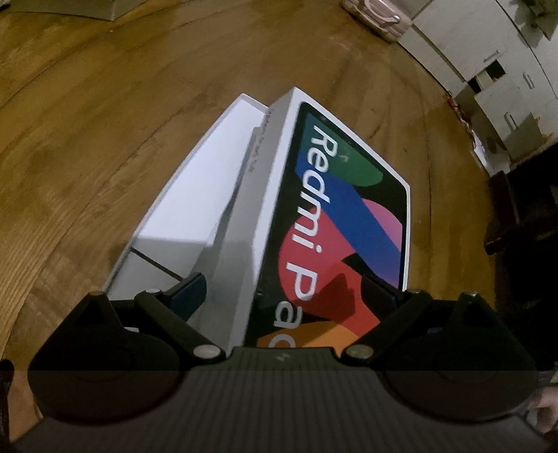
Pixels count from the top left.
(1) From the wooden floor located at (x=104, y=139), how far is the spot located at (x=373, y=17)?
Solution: Around 95.4 cm
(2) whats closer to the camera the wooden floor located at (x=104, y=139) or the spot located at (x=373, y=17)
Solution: The wooden floor
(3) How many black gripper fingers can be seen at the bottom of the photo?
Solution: Two fingers
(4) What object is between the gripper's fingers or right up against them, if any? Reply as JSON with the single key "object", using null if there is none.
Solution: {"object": "Redmi Pad box lid"}
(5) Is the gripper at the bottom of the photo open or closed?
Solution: The gripper is open, with a gap between its two fingers.
